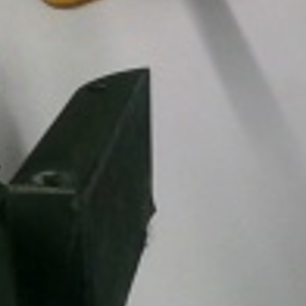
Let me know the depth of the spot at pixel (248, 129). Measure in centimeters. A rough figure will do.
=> It's roughly 25 cm from the lens.
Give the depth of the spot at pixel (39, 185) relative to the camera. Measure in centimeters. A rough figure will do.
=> Roughly 7 cm.
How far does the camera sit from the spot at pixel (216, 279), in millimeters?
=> It's roughly 232 mm from the lens.
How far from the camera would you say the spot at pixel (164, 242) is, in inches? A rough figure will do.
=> About 9 in.
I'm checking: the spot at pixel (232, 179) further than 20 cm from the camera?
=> yep
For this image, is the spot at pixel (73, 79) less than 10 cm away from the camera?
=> nope
